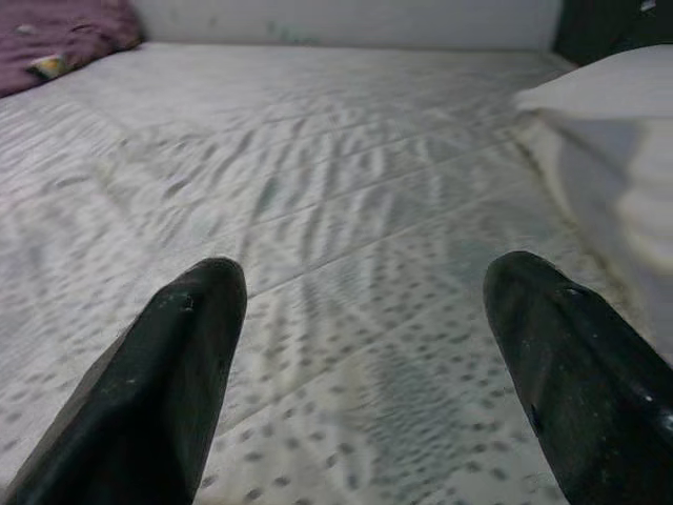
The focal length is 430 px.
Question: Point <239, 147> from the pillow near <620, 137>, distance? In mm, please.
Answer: 484 mm

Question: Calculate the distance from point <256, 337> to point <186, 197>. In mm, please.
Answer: 258 mm

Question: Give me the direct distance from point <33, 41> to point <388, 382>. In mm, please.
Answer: 1323 mm

